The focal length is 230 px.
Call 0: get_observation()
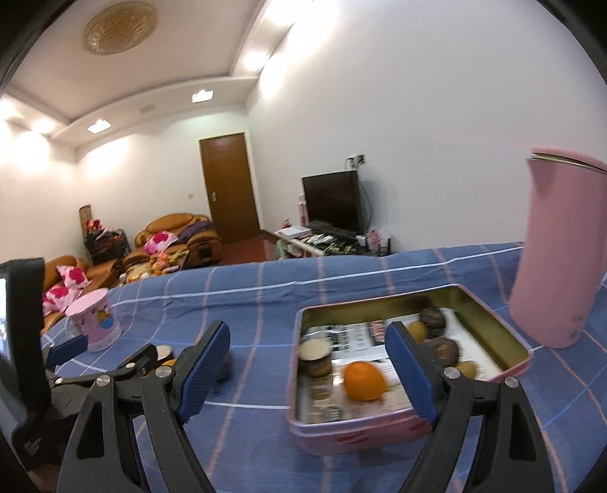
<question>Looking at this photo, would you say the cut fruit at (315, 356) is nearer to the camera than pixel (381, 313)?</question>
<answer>Yes.</answer>
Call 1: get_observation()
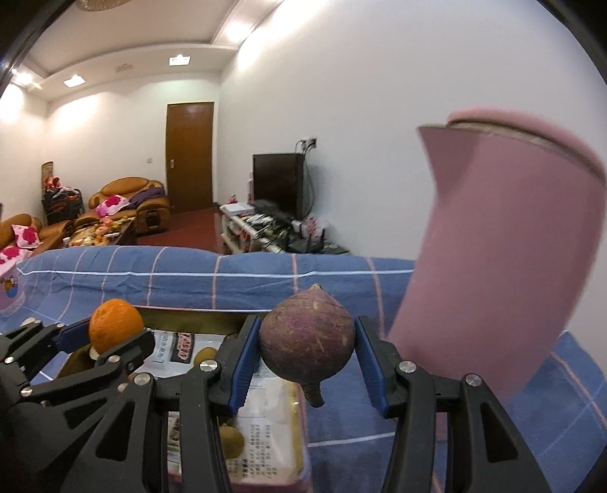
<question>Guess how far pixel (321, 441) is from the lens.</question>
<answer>132 mm.</answer>
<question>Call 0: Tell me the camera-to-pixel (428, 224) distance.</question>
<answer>1169 mm.</answer>
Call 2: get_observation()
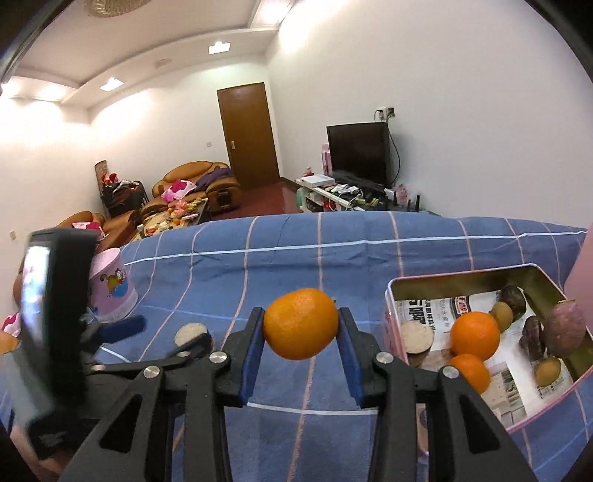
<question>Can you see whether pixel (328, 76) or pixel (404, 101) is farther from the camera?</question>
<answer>Pixel (328, 76).</answer>
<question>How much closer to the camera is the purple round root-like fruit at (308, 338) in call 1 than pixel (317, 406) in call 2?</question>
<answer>49 mm.</answer>
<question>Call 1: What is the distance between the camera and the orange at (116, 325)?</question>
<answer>110 mm.</answer>
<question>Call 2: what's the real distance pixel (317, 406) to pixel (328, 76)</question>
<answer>2466 mm.</answer>
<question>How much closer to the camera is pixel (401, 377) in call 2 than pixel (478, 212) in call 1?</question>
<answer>22 mm.</answer>
